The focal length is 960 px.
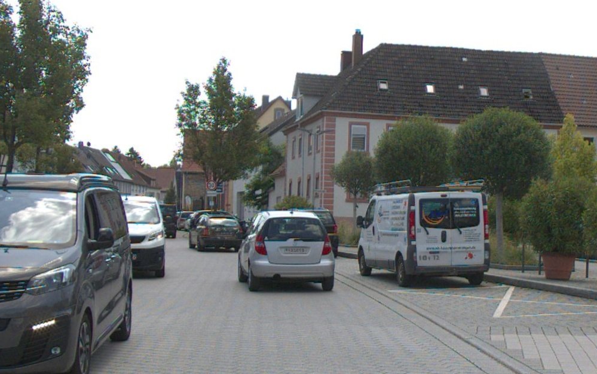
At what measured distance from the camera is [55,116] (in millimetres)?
23230

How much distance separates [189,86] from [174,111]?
1929mm

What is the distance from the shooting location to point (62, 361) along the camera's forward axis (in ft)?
29.5

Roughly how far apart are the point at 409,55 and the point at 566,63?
1054 centimetres

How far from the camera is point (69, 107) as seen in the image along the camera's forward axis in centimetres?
2343

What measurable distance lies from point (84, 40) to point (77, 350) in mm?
16036

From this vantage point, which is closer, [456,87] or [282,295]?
[282,295]

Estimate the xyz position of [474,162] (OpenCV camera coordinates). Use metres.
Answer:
(4.97, -0.67, 27.00)

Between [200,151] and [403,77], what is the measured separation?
13073 millimetres

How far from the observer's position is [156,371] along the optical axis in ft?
33.7

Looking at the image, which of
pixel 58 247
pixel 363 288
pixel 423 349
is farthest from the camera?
pixel 363 288

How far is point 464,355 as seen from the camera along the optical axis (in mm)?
11204

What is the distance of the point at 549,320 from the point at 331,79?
5205 centimetres

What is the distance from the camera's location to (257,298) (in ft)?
62.1

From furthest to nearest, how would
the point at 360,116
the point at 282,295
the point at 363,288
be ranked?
the point at 360,116, the point at 363,288, the point at 282,295

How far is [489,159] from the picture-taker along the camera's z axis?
26401 mm

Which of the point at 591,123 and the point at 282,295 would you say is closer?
the point at 282,295

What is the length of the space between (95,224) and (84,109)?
14.8 meters

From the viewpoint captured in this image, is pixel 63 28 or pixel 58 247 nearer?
pixel 58 247

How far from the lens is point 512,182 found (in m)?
26.6

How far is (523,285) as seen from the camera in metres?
20.0

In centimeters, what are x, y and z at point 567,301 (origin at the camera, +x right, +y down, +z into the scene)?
(493, 199, 1726)

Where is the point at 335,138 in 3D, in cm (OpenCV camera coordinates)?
(220, -270, 5690)
